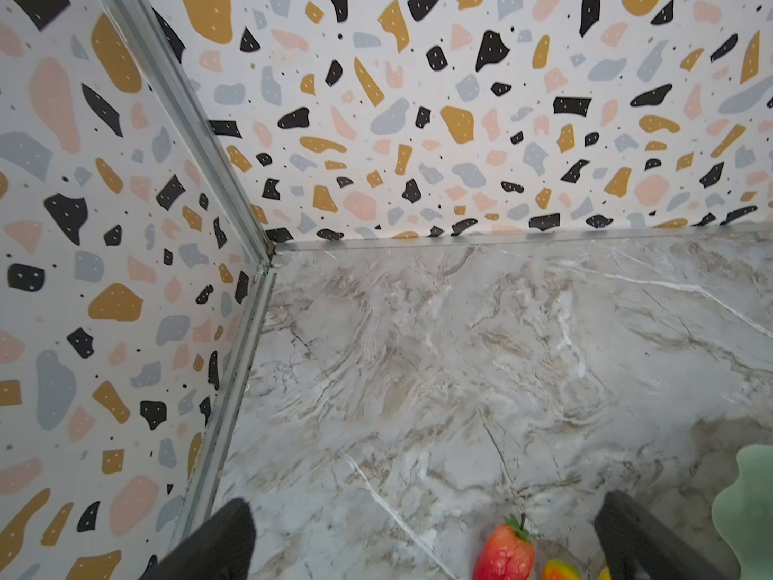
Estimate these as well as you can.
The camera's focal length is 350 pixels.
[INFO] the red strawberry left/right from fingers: Right by 7.8 centimeters.
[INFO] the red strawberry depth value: 34.0 centimeters.
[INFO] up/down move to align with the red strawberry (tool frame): Down by 26.5 centimeters.
